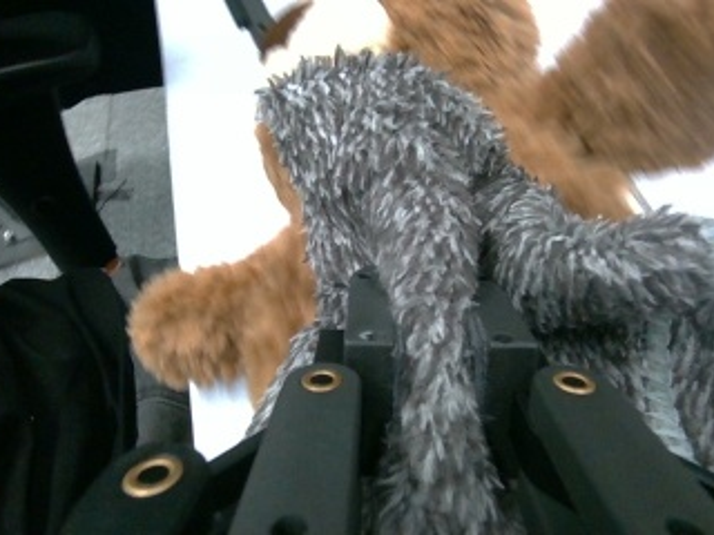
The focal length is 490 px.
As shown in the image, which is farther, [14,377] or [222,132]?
[222,132]

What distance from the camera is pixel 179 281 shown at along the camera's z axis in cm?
19.4

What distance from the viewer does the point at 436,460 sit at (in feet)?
0.225

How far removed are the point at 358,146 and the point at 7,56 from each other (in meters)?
0.394

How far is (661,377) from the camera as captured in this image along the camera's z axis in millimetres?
92

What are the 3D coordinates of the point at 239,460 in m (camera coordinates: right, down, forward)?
(-0.016, 0.026, 0.066)

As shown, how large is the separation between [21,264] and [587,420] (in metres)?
1.498

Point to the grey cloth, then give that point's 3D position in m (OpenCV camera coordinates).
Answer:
[422, 335], at (0.011, 0.011, 0.078)

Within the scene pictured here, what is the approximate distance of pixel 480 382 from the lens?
77 millimetres

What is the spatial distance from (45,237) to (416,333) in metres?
0.513

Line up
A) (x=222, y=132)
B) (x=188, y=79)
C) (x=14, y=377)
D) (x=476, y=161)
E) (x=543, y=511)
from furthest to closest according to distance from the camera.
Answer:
(x=188, y=79) → (x=222, y=132) → (x=14, y=377) → (x=476, y=161) → (x=543, y=511)

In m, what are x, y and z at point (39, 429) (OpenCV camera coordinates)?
(-0.177, 0.090, 0.272)

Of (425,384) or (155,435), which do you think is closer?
(425,384)

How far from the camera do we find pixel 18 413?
0.867 feet

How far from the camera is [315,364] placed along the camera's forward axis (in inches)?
2.91

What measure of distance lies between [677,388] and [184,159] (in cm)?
30.1

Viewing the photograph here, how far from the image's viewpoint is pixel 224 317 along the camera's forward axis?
0.189 metres

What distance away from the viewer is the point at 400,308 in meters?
0.084
